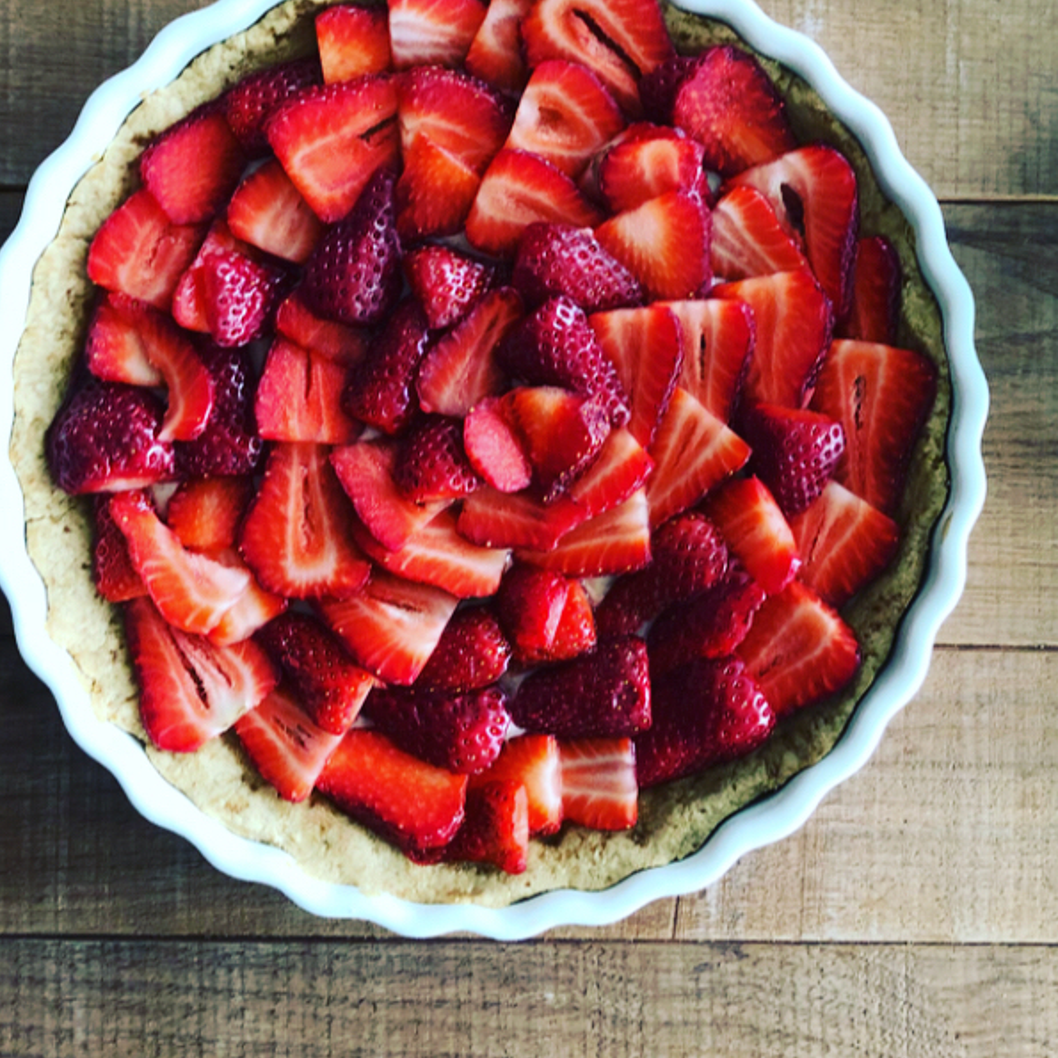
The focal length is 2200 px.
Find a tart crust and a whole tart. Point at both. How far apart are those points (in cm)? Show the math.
Tart crust: at (224, 760), depth ≈ 56.8 cm
Whole tart: at (665, 808), depth ≈ 57.0 cm
Difference in the image plane ≈ 11.5 cm
Depth difference = 57.0 - 56.8 = 0.2 cm
Straight-line distance = √(difference in the image plane² + depth difference²) = √(11.5² + 0.2²) = 11.5 cm
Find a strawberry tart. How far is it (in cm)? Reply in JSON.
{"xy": [480, 425], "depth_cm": 55.1}
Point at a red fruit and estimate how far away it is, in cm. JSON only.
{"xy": [875, 415], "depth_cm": 57.3}
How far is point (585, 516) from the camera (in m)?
0.556
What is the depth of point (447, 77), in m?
0.565
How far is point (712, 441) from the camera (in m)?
0.560
